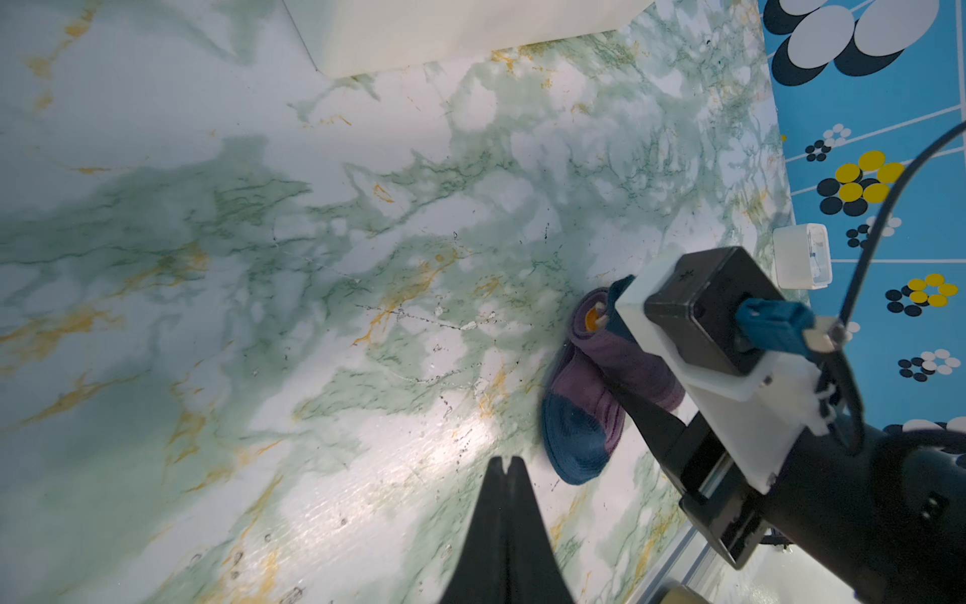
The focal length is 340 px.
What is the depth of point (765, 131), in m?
0.52
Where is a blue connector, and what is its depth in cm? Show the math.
Position in the image: (773, 321)
Opposite edges: (771, 350), (780, 300)
Span in the image = sqrt((780 - 771)^2 + (350 - 300)^2) = 51 px
True span: about 1.5 cm
Distance = focal length * true span / span in the image = 340 * 1.5 / 51 = 10.0 cm
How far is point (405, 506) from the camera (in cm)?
18.0
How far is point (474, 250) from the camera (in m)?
0.21
